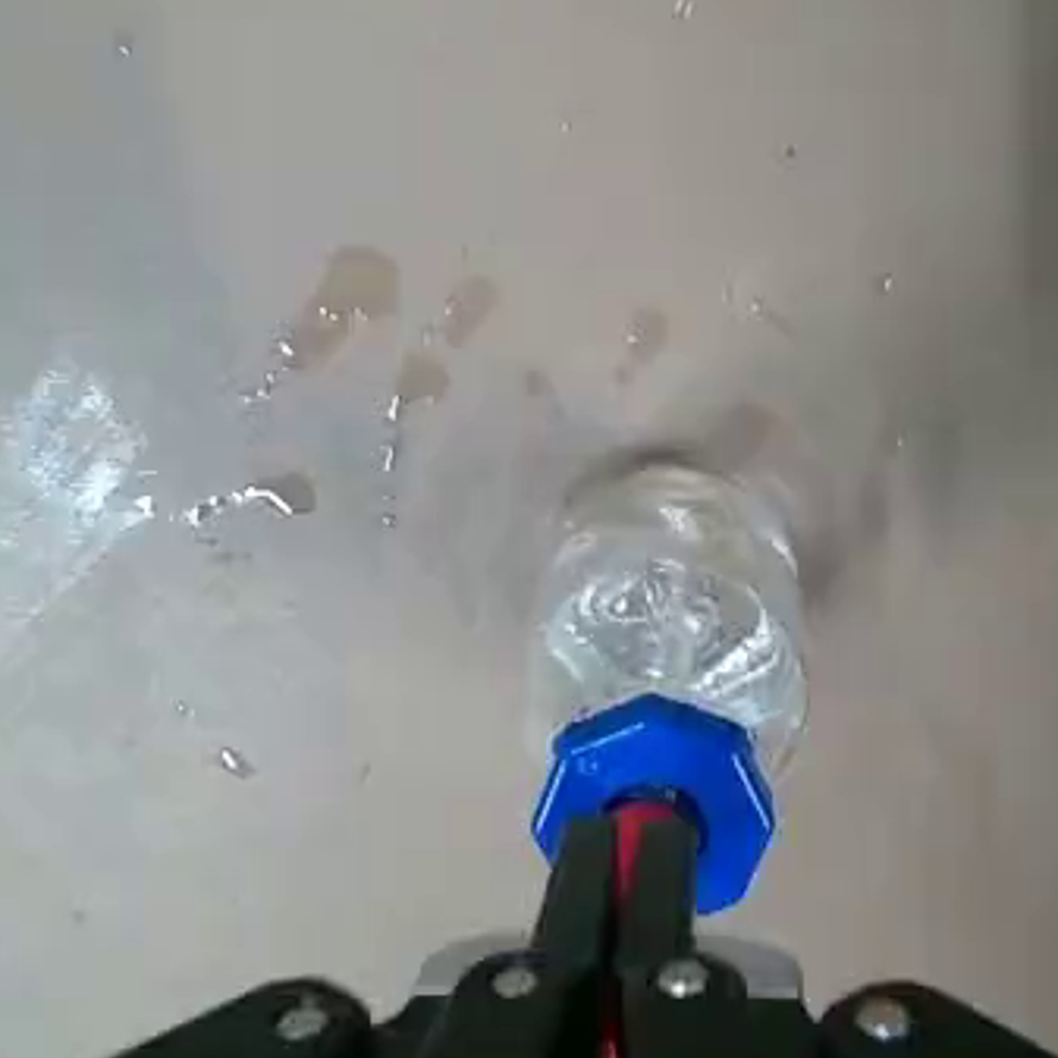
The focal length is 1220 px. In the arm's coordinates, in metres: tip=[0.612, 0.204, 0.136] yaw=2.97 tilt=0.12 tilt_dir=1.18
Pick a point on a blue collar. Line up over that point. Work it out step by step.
Blue collar: pixel (654, 777)
Spot straight below the gripper: (646, 793)
Error right in the image ~ 0.001 m
Error up in the image ~ 0.003 m
Image right, in the arm's axes = (cos(yaw), sin(yaw)) = (cos(2.97), sin(2.97)) = (-0.985, 0.171)
Image up, in the arm's axes = (-sin(yaw), cos(yaw)) = (-0.171, -0.985)
Move = error right * image right + error up * image up = 0.001 * (-0.985, 0.171) + 0.003 * (-0.171, -0.985) = (-0.001, -0.003) m
Target = tip + move = (0.612, 0.204) + (-0.001, -0.003) = (0.611, 0.201) m
Distance to move = sqrt((-0.001)**2 + (-0.003)**2) = 0.003 m
Lined up to begin with (within 0.02 m)? 0.003 < 0.02, so yes
